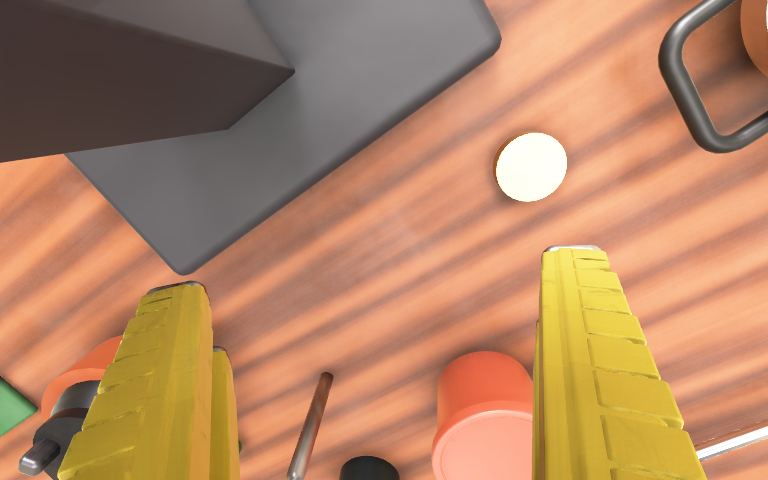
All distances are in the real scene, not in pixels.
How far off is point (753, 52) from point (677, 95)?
46 millimetres

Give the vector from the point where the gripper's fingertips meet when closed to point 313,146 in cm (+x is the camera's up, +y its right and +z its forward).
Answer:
(8.7, -4.2, 9.0)

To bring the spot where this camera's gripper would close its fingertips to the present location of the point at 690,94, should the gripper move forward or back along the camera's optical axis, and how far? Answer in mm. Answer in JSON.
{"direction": "forward", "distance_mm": 45}

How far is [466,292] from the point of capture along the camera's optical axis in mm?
285

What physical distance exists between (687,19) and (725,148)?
0.070 m

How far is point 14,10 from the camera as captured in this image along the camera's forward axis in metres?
0.067

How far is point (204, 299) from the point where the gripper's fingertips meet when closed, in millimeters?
63

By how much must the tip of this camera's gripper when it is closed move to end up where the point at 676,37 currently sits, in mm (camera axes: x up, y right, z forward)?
(128, 147, 37)

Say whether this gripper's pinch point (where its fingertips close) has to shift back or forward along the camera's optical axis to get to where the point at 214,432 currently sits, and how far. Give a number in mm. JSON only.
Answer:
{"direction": "back", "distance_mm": 34}

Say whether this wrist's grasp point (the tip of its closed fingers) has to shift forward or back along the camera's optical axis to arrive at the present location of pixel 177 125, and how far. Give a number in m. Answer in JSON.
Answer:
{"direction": "forward", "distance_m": 0.027}

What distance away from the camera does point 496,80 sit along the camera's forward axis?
0.231 m

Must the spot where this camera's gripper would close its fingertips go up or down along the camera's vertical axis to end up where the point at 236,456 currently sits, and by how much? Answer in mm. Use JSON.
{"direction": "down", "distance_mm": 38}

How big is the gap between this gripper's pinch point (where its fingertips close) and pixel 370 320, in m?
0.161

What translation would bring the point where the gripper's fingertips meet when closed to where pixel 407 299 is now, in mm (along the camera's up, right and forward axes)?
(-19, 21, 147)

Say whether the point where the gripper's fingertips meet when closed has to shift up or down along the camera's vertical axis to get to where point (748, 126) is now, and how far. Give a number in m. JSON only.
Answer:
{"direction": "up", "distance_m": 0.089}

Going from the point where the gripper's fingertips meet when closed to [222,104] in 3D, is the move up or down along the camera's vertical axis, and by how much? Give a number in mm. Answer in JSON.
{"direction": "up", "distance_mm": 96}

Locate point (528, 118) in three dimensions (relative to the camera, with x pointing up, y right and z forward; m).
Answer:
(0.079, 0.093, 0.238)

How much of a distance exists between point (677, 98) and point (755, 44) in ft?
0.140

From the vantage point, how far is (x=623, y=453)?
2.35 inches

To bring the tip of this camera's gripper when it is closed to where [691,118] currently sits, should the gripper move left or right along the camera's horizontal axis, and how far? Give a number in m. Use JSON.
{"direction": "right", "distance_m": 0.165}
